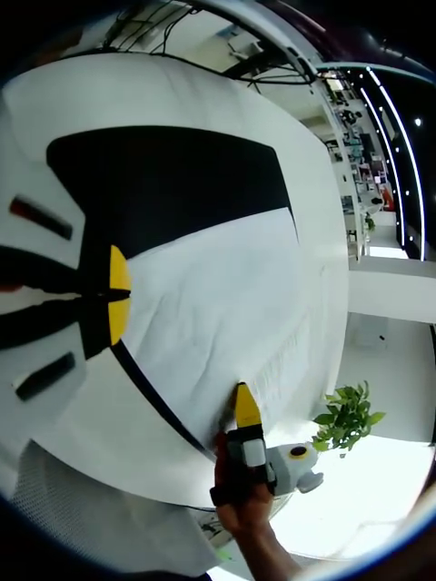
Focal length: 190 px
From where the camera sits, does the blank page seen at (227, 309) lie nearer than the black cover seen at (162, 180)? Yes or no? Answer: No
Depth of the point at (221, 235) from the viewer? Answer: That's 18.0 cm.
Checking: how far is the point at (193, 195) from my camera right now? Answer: It's roughly 15.2 cm from the lens.
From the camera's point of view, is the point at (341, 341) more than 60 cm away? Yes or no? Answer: Yes
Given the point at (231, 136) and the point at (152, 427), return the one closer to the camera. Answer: The point at (152, 427), it seems.
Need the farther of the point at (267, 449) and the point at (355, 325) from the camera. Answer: The point at (355, 325) is further away.
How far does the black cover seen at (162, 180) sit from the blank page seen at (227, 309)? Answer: About 13.3 cm.
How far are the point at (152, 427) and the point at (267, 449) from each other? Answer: They're about 17.5 cm apart.
